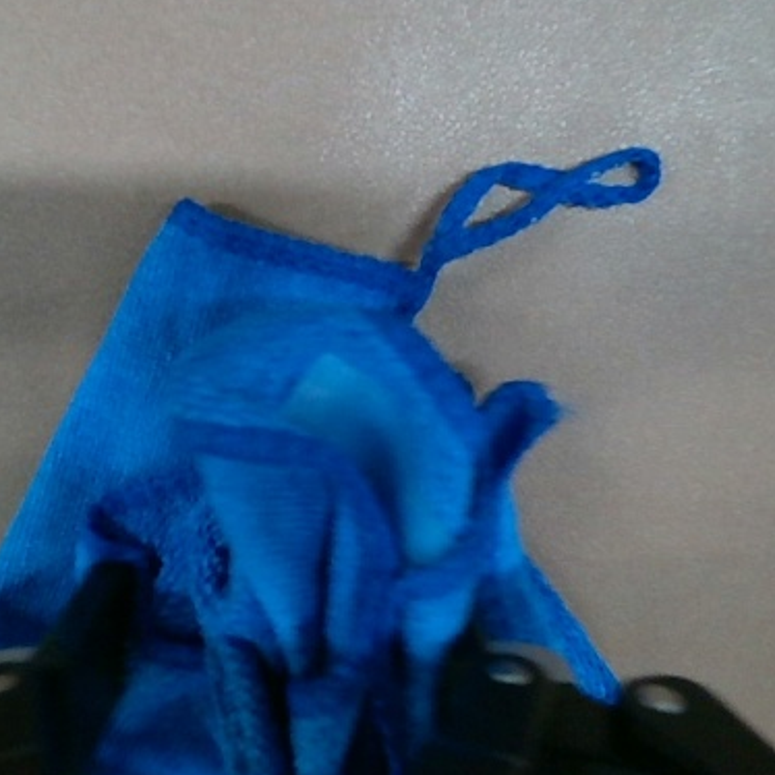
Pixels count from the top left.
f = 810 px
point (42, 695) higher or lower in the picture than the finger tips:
lower
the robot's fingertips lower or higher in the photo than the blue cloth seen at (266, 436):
lower
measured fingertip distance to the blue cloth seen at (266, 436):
63 mm
